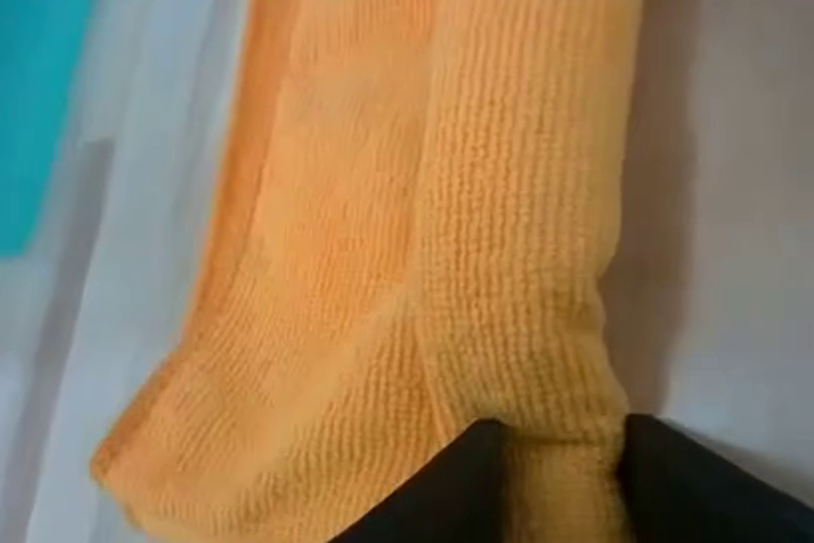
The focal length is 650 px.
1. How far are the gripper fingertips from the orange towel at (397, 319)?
~3.7 centimeters
